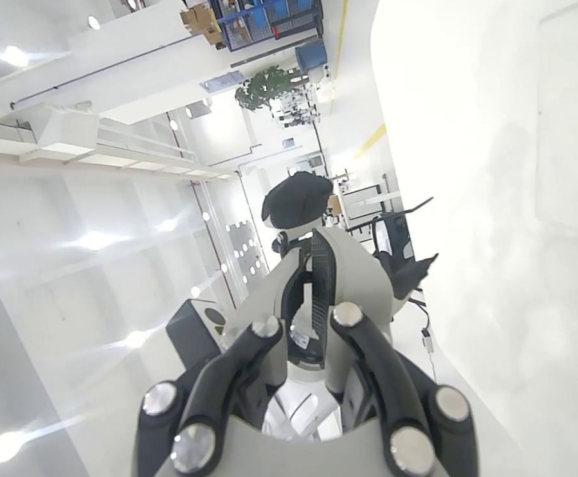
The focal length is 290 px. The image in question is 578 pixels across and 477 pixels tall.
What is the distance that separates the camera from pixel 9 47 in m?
4.36

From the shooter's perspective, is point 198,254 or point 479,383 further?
point 198,254

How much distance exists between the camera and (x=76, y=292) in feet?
14.30

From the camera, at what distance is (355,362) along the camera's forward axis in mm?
81

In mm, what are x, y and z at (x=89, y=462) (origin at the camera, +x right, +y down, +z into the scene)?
(-2608, 2966, 3867)

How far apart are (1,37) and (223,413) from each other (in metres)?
6.38

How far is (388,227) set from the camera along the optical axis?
110.40 inches

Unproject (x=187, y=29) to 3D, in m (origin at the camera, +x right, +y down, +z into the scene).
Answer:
(-1.528, -3.176, 4.576)

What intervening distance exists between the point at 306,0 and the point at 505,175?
5.19 metres

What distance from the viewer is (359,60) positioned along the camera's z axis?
3.20 m

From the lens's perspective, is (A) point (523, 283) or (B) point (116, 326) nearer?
(A) point (523, 283)

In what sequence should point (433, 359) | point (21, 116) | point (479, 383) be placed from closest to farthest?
point (479, 383) < point (433, 359) < point (21, 116)

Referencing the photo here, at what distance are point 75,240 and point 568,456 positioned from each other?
220.43 inches

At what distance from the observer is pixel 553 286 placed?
0.20m

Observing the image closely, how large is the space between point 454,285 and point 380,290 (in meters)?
0.34

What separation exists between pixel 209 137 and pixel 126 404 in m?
5.36

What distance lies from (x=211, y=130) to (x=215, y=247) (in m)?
2.68

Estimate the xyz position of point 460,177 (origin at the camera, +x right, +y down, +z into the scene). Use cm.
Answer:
(18.3, -6.4, 29.4)

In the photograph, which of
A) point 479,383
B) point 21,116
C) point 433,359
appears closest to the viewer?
point 479,383

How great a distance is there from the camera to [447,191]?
0.33 m

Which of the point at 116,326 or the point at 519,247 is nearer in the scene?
the point at 519,247

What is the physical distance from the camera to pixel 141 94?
4841 mm

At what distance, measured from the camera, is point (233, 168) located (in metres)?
6.81
